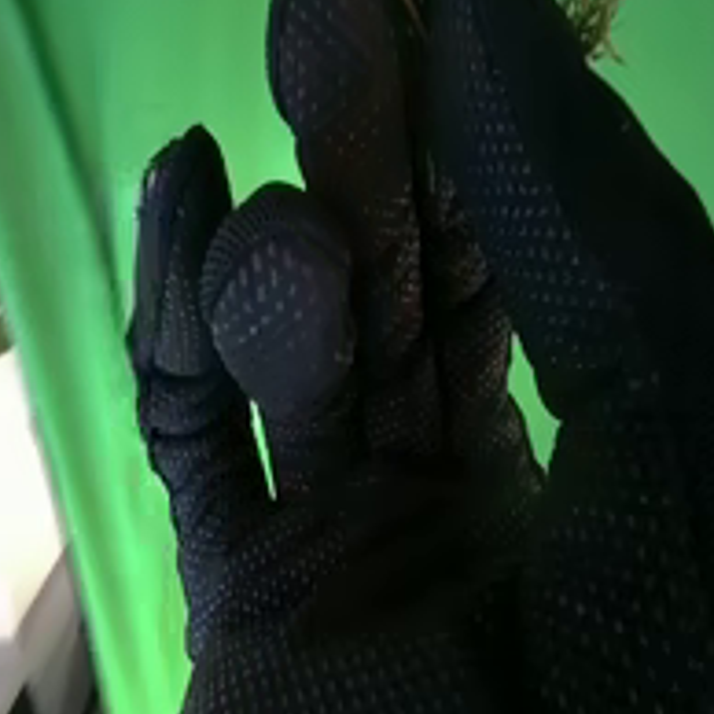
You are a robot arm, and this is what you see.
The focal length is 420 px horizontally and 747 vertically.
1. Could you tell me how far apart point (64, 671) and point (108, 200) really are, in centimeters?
356.3 cm
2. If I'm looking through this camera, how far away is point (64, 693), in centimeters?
336.4 cm
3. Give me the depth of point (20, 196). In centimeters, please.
82.1 cm
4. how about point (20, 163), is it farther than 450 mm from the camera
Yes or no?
yes
